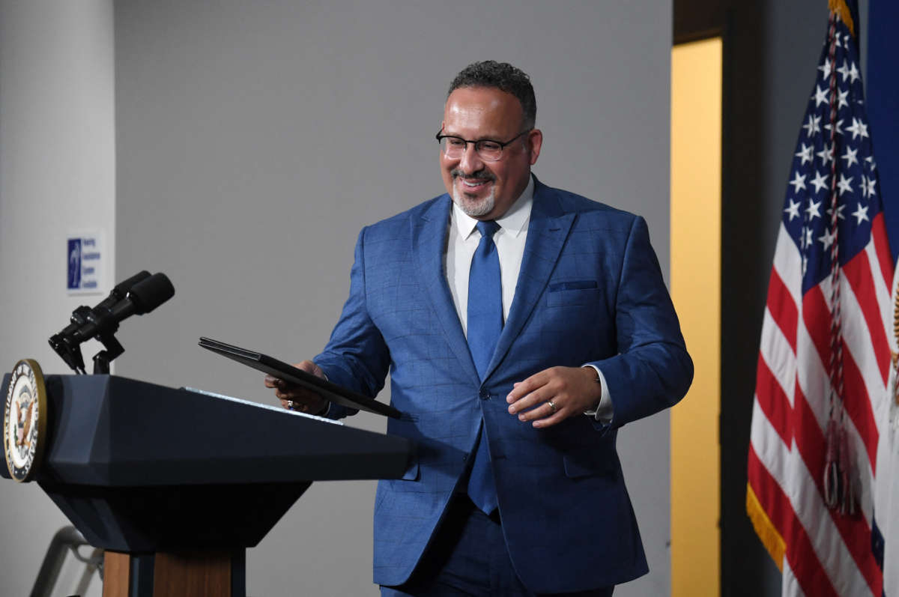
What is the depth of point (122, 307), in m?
3.955
